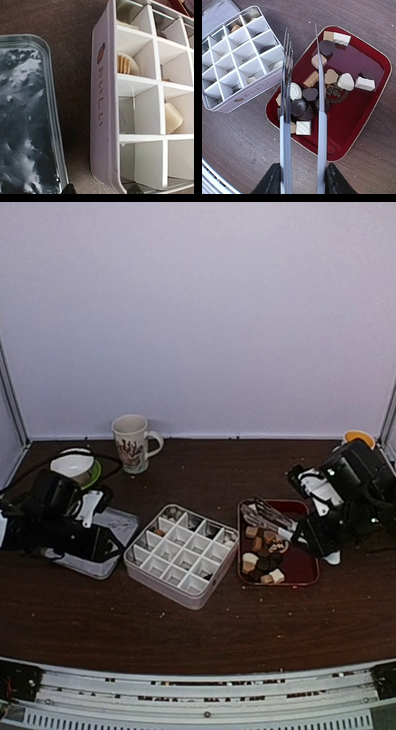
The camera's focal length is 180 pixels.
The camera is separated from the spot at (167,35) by 7.7 inches.
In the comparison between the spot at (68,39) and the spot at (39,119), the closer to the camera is the spot at (39,119).
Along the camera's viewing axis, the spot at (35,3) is 7.0 inches out.
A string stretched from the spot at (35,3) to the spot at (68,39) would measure 2.5 inches.
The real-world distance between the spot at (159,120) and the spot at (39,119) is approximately 4.0 inches.
